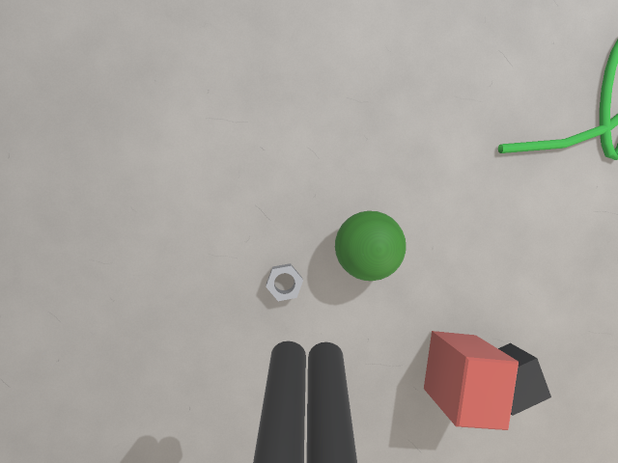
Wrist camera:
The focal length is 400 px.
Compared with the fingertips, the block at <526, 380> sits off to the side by 12.8cm to the right.
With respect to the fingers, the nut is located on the left.
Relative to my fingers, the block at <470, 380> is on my right.
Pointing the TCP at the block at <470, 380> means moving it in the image down.
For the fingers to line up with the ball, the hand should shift 3.2cm to the right.
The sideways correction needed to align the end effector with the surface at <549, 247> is 15.6cm to the right.
